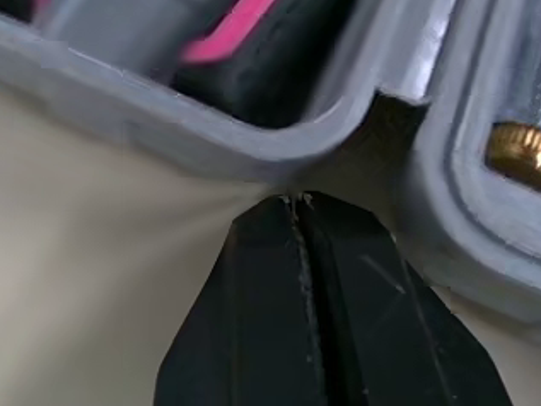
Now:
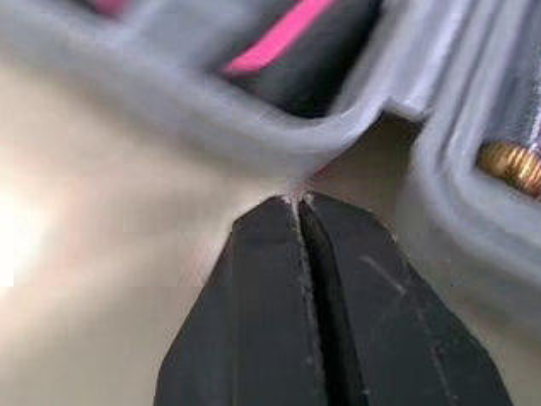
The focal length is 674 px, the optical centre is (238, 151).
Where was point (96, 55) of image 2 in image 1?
[20, 59]
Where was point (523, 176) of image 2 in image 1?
[540, 166]
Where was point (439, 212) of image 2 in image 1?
[448, 226]
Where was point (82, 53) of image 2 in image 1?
[4, 56]
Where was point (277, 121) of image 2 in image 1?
[249, 125]
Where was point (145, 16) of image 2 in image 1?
out of view
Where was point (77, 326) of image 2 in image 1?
[32, 379]
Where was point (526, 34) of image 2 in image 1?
out of view
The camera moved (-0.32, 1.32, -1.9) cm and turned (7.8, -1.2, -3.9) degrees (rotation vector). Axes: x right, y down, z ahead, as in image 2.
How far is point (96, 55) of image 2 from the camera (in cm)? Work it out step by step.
Match in image 1: (20, 59)
Lens distortion: small
Without the rotation = (20, 59) rotated by (-7.8, 1.2, 3.9) degrees = (41, 138)
Shift in y = 138 - 55 = 83 px
Pixels from centre = 138 - 151 = -13 px
Depth = (focal length * move down - pixels from centre * move ahead) / shift = (674 * 1.32 - (-13) * (-1.9)) / 83 = (889.68 - 24.7) / 83 = 864.98 / 83 = 10.4 cm
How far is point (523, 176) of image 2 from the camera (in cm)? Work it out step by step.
Match in image 1: (540, 166)
Lens distortion: small
Without the rotation = (540, 166) rotated by (-7.8, 1.2, 3.9) degrees = (557, 281)
Shift in y = 281 - 176 = 105 px
Pixels from centre = 281 - 151 = 130 px
Depth = (focal length * move down - pixels from centre * move ahead) / shift = (674 * 1.32 - 130 * (-1.9)) / 105 = (889.68 - (-247)) / 105 = 1136.68 / 105 = 10.8 cm
